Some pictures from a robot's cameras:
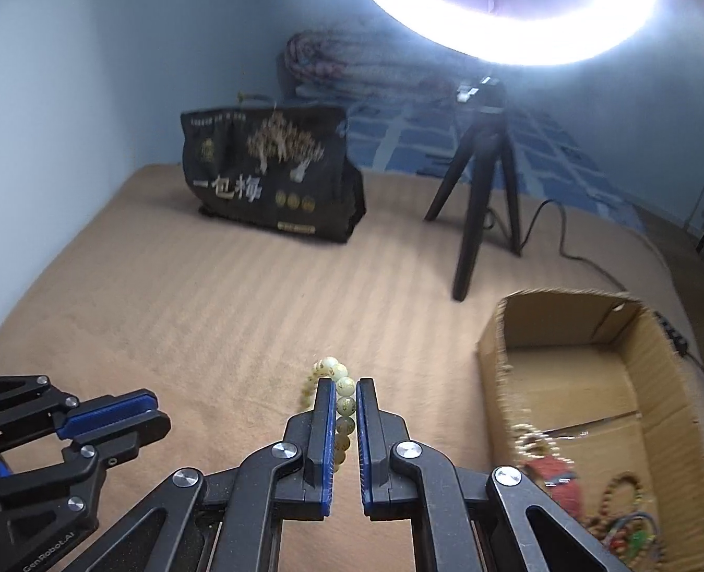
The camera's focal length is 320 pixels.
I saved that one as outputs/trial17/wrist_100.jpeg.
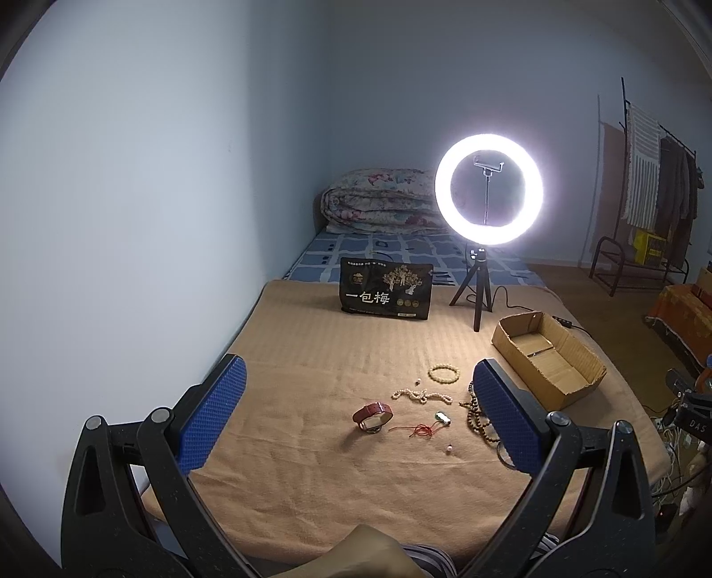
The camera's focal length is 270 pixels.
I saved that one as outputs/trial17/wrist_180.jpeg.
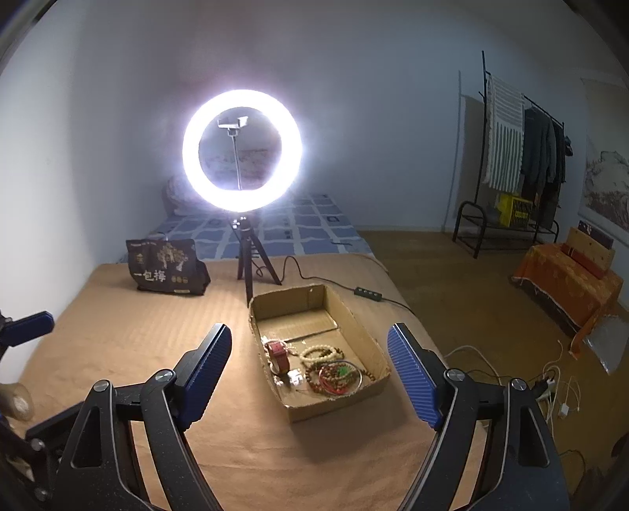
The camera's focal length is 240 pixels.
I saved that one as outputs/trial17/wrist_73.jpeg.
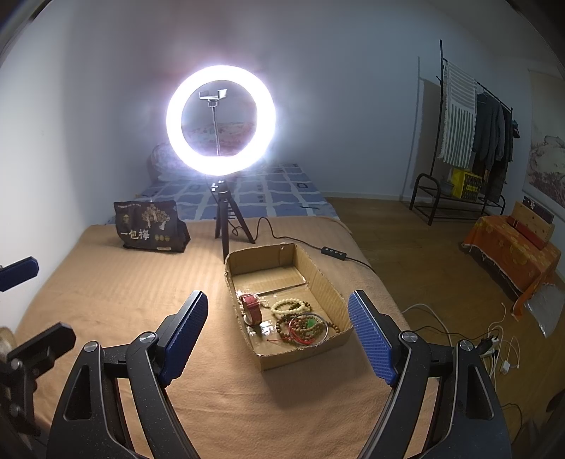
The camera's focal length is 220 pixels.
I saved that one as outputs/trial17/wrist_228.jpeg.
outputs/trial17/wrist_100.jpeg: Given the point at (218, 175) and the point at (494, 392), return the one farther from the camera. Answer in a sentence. That's the point at (218, 175).
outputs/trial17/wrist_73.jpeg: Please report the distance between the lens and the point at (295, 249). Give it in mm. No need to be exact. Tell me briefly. 844 mm from the camera.
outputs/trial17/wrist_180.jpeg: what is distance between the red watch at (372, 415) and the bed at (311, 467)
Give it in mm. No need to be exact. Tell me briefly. Roughly 126 mm.
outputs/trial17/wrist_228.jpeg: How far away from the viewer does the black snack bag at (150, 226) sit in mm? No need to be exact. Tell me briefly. Somewhere near 535 mm.
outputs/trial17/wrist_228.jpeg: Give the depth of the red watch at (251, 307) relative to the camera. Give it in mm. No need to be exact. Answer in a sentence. The red watch at (251, 307) sits about 342 mm away.
